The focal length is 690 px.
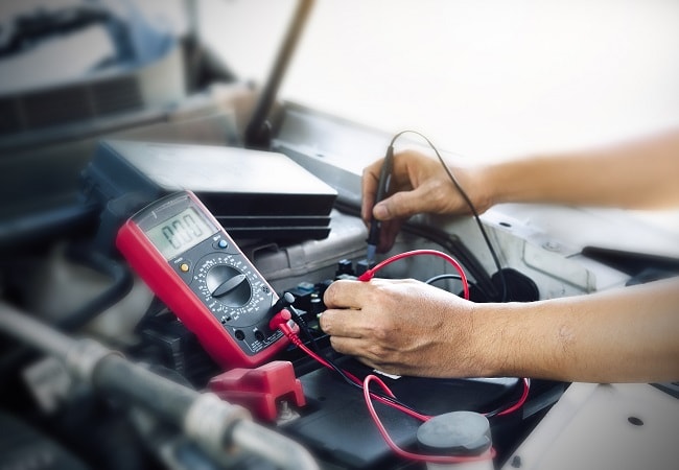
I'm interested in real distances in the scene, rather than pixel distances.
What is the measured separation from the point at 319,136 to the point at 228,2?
1.09 meters

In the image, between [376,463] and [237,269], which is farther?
[237,269]

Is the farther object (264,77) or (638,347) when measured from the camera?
(264,77)

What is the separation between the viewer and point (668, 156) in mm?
1153

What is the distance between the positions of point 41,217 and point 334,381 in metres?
0.39

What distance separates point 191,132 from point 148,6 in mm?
549

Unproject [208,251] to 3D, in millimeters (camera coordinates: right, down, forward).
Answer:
(-169, 21, 889)

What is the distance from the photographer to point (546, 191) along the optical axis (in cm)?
118

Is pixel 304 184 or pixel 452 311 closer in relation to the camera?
pixel 452 311

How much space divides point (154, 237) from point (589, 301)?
52cm

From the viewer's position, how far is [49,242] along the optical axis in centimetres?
76

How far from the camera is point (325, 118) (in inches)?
63.6

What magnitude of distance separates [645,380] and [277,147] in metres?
0.97

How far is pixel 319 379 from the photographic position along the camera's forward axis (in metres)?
0.85

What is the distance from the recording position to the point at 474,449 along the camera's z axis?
2.12 feet

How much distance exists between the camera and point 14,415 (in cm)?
51

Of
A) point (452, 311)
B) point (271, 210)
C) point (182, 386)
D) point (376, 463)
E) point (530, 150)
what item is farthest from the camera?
point (530, 150)

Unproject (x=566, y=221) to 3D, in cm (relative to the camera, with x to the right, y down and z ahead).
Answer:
(37, -2, 113)

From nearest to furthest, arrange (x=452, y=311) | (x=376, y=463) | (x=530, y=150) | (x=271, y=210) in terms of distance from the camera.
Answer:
(x=376, y=463)
(x=452, y=311)
(x=271, y=210)
(x=530, y=150)

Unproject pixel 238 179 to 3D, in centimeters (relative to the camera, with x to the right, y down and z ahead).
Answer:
(-15, -8, 103)

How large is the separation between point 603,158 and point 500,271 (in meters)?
0.30

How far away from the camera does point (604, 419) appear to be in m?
0.75

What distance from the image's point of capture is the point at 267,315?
87 centimetres
